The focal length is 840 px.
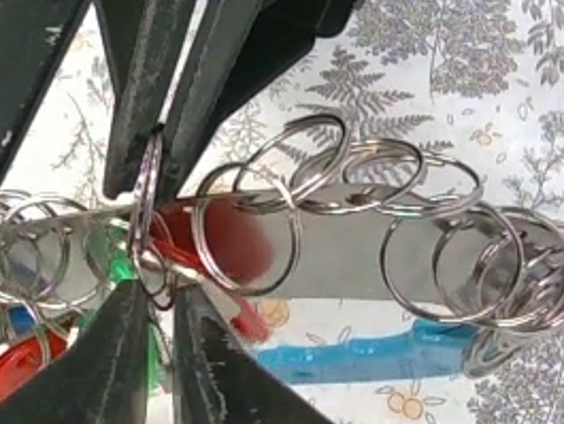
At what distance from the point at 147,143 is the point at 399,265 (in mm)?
57

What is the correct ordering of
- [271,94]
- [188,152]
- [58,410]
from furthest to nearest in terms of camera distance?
[271,94]
[188,152]
[58,410]

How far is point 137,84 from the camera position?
134 millimetres

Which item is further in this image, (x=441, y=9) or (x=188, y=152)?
(x=441, y=9)

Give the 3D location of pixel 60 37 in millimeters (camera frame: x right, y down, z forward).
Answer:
(-130, -103, 477)

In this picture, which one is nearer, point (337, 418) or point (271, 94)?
point (337, 418)

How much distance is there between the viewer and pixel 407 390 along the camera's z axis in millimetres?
409

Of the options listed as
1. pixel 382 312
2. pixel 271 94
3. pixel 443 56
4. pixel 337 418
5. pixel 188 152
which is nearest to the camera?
pixel 188 152

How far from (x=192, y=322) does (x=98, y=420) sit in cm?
3.9

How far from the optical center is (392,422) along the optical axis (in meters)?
0.400

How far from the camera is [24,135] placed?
443mm

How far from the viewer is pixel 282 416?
0.088m

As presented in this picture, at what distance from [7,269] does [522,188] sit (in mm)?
361

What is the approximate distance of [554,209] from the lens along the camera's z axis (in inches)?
18.48

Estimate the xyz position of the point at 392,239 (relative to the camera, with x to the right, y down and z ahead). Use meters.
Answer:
(0.020, 0.005, 0.162)

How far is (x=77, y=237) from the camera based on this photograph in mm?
161

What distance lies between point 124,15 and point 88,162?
0.901 feet

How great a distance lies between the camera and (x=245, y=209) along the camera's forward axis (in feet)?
0.505

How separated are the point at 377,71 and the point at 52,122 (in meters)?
0.191

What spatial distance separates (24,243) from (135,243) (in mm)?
30

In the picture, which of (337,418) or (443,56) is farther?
(443,56)

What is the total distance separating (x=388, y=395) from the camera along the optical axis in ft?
1.334

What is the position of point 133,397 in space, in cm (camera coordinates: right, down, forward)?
(-1.8, 2.2, 9.8)
